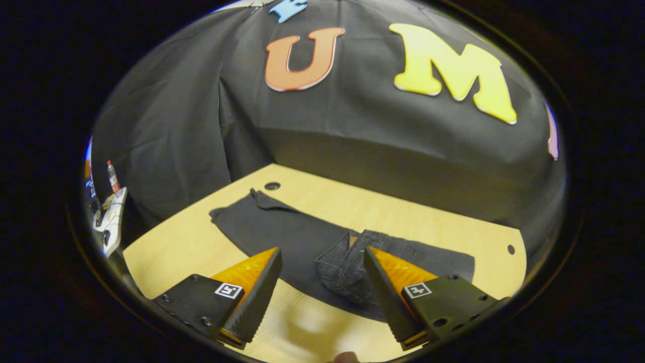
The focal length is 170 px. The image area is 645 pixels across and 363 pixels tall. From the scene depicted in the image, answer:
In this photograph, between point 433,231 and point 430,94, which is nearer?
point 430,94

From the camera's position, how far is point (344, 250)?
27.6 centimetres

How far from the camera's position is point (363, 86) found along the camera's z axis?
334mm

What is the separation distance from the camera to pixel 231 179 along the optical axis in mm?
732

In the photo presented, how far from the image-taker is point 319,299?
195mm

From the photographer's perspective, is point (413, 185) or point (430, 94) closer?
point (430, 94)

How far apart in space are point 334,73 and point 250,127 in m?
0.392

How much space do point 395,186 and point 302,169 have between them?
1.105 feet

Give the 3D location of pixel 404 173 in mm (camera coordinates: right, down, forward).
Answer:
(226, -39, 406)

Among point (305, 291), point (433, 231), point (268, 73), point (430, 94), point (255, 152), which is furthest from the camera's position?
point (255, 152)

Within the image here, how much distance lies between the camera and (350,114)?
1.281 ft

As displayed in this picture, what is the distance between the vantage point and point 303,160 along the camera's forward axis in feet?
1.845

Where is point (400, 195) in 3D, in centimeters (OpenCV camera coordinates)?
(24.0, 3.6, 45.8)

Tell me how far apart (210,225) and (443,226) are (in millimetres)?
623

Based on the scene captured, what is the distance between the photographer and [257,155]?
2.052 ft

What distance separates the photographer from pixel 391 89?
1.003 ft

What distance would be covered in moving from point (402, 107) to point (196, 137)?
0.837 metres

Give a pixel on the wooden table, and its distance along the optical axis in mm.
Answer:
(393, 212), 417 mm
